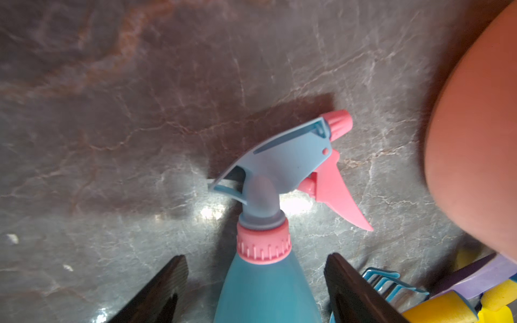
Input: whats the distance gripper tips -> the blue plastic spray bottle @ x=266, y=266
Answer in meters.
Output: I estimate 0.005 m.
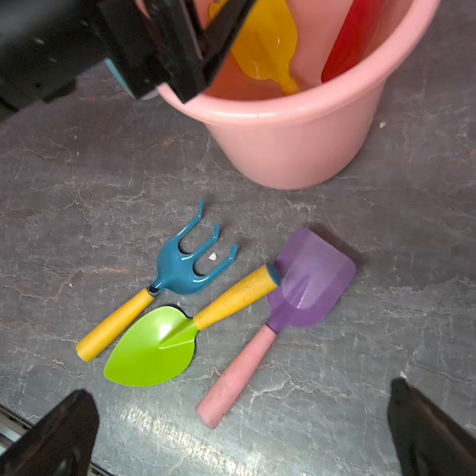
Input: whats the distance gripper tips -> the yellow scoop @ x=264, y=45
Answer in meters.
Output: I estimate 0.327 m.
